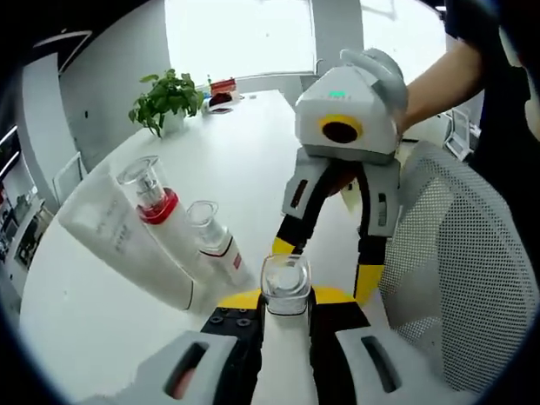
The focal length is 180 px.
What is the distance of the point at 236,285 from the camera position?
0.212 metres

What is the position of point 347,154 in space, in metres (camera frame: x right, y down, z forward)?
(0.060, -0.038, 0.131)

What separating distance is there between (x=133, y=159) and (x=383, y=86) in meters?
0.857

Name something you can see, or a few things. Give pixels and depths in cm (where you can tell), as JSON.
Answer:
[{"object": "green plant", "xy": [166, 96], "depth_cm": 62.4}, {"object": "small clear-capped bottle", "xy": [285, 275]}, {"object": "white mesh chair", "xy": [462, 274]}]

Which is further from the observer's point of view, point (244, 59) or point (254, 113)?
point (244, 59)

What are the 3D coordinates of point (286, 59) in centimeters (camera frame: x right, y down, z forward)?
(18.8, -174.5, 173.8)

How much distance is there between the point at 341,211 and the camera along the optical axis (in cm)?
29.3

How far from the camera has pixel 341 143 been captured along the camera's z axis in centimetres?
11.9

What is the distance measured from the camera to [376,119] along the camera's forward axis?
87mm

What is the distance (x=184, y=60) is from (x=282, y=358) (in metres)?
2.651

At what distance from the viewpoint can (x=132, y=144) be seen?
825 mm

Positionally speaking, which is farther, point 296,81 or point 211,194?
point 296,81

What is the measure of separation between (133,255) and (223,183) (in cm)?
29.3

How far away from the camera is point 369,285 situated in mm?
115

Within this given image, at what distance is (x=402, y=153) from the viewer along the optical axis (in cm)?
196.2

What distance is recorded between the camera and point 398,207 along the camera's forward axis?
11.9cm

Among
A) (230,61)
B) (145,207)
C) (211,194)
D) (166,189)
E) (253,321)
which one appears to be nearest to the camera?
(253,321)

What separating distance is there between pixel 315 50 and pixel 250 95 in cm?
114.0
